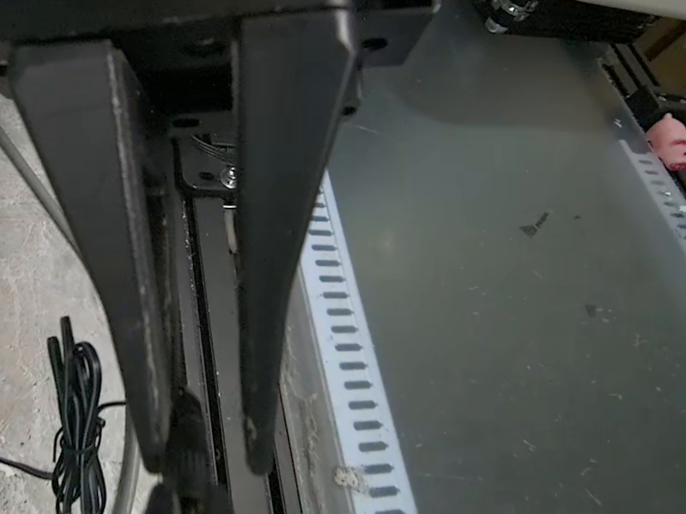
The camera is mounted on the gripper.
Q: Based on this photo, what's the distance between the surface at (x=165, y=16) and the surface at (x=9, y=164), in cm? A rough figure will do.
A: 30 centimeters
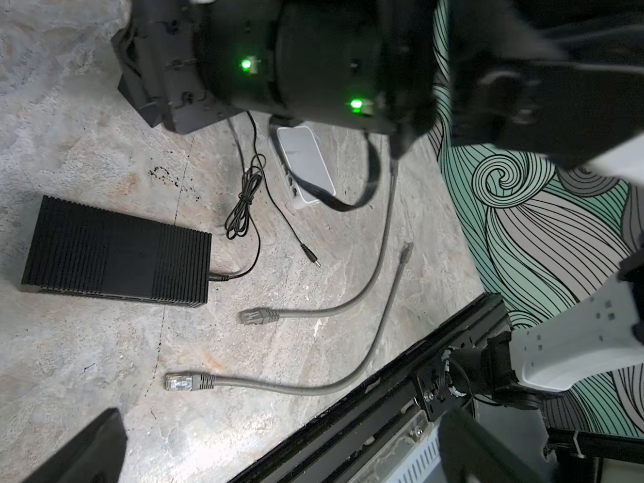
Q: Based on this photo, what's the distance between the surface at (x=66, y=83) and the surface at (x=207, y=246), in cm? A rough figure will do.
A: 20 centimeters
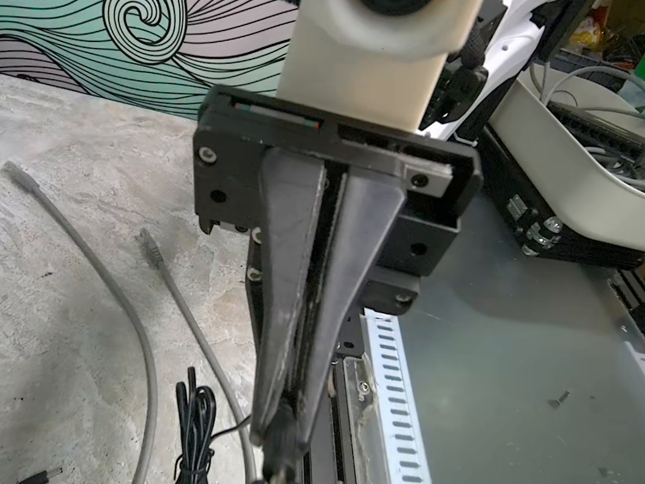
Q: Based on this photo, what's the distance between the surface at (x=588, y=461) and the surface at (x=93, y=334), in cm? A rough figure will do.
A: 49 centimeters
